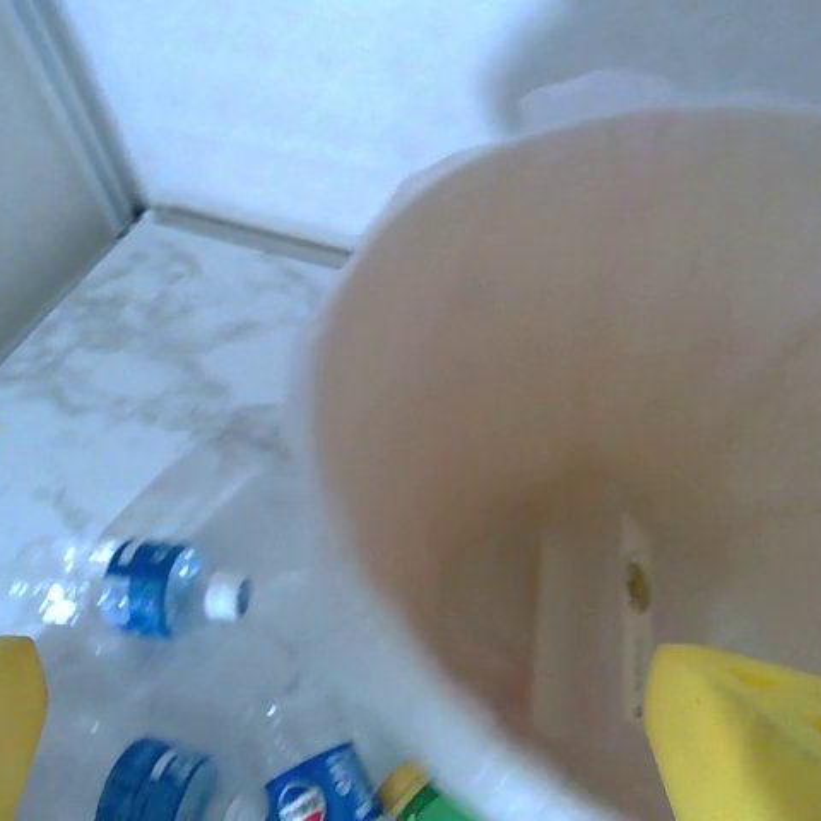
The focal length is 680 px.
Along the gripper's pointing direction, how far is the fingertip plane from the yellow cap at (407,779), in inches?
7.2 inches
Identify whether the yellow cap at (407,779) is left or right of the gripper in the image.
right
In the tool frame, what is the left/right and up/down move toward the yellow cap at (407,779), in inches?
right: 1.3 inches, down: 10.4 inches
